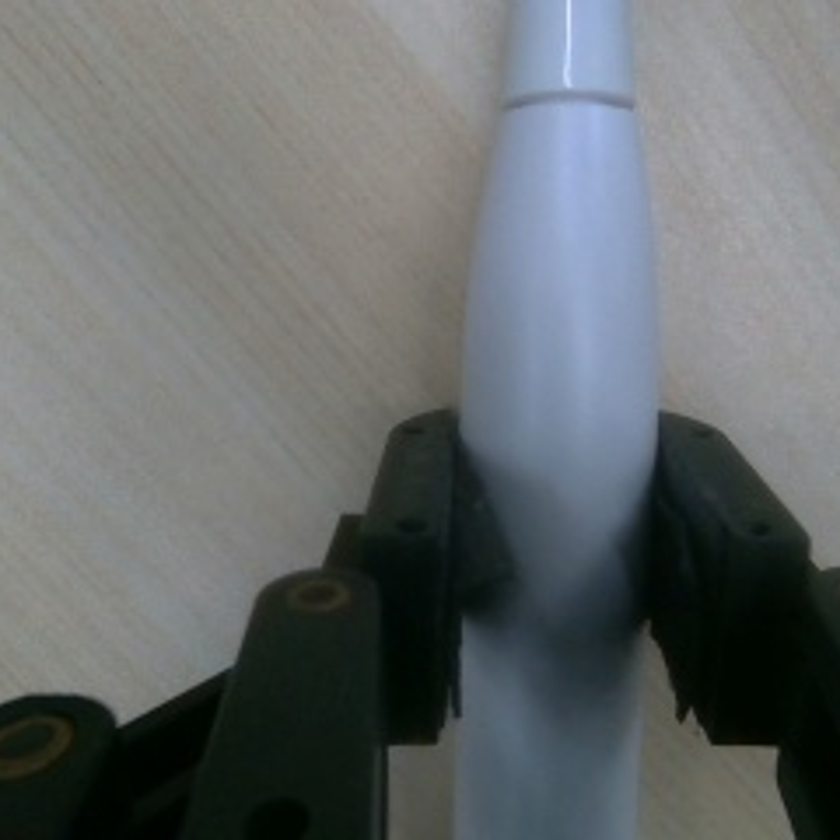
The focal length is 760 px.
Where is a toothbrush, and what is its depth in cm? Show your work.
Position in the image: (558, 404)
Edges: (463, 419), (656, 421)
Apparent span = √((656 - 463)² + (421 - 419)²) = 193 px
Physical span ≈ 2.2 cm
Distance = focal length × physical span / apparent span = 760 × 2.2 / 193 = 8.7 cm
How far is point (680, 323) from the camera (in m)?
0.111
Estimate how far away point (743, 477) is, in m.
0.082
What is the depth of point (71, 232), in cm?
10.7
